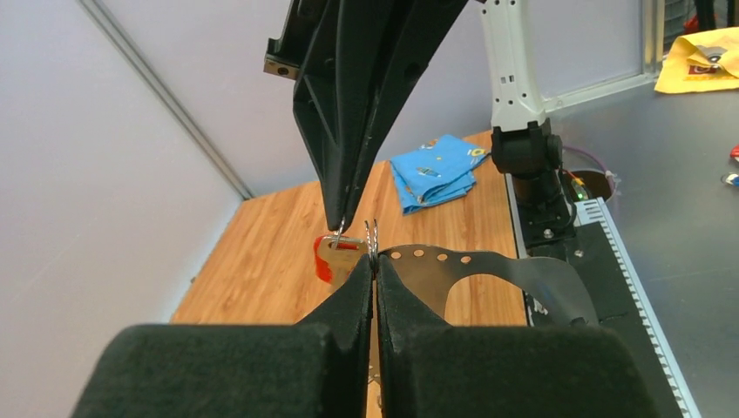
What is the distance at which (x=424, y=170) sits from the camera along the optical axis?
758 mm

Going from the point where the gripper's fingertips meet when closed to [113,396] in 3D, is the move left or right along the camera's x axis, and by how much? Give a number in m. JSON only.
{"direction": "left", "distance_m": 0.021}

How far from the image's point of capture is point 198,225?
94.6 cm

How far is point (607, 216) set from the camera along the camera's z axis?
1.711 ft

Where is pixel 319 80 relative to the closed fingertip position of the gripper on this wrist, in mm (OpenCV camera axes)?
(-28, -85, 39)

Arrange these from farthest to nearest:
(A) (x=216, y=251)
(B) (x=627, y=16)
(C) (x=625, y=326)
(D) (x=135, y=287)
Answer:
(A) (x=216, y=251), (D) (x=135, y=287), (B) (x=627, y=16), (C) (x=625, y=326)

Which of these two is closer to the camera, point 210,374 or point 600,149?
point 210,374

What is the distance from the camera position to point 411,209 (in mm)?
714

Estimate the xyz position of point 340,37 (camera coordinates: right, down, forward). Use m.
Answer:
(-0.014, -0.070, 0.149)

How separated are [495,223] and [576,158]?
0.18 metres

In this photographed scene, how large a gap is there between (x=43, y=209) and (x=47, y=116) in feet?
0.58

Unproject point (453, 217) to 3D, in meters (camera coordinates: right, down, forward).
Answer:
(0.134, 0.008, 0.654)

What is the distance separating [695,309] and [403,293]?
1.464ft

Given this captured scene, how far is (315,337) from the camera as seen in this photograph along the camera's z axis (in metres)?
0.04

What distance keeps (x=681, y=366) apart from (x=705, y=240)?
0.554 ft

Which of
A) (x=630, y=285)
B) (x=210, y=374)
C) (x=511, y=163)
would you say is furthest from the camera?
(x=511, y=163)

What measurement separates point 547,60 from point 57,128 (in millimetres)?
951

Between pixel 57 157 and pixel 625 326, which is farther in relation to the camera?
pixel 57 157

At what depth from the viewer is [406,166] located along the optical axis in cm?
78.7

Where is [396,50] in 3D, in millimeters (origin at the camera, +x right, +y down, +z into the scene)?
(8, -68, 156)

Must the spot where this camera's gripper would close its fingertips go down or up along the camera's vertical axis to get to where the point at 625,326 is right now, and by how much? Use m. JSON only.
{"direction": "down", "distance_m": 0.106}

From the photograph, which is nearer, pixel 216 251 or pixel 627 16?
pixel 627 16

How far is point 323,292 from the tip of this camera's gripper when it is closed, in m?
0.53

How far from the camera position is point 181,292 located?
86.3 centimetres

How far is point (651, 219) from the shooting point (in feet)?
1.61

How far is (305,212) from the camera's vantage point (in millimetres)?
878

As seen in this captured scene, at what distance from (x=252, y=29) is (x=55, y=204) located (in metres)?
0.51
